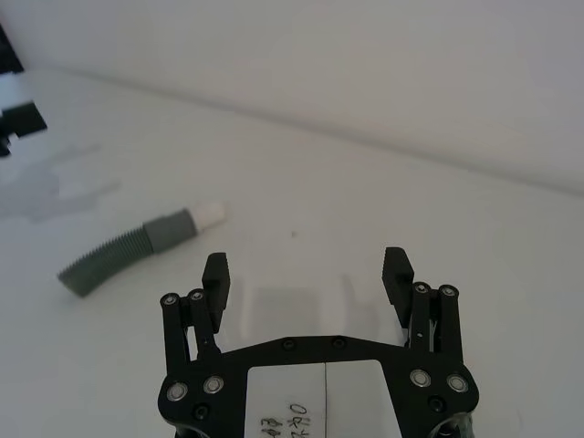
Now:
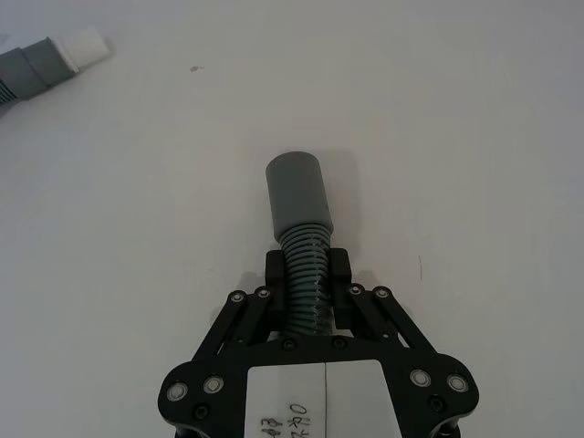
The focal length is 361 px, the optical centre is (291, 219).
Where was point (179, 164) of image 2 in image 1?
[294, 317]
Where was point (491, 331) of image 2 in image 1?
out of view
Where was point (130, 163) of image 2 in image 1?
[250, 314]
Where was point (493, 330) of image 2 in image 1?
out of view
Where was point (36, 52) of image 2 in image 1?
[176, 219]
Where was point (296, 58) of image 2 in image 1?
[382, 232]
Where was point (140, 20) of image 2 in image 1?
[248, 193]
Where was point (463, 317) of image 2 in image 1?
out of view
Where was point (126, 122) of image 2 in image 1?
[244, 277]
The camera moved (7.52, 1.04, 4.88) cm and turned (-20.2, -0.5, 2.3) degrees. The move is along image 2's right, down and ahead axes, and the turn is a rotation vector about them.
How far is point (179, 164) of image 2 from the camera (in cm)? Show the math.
Match in image 1: (294, 317)
Lens distortion: small
Without the rotation = (294, 317) rotated by (20.2, 0.5, -2.3) degrees = (298, 187)
Disparity in x = 298 - 179 = 119 px
Pixels from centre = 298 - 291 = 7 px
Depth = (focal length * move right - pixels from centre * move ahead) / disparity = (361 * 7.52 - 7 * 4.88) / 119 = (2714.72 - 34.16) / 119 = 2680.56 / 119 = 22.5 cm
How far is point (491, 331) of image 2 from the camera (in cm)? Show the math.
Match in image 1: out of view, so can't triangulate
Depth by eye ≈ 16.4 cm
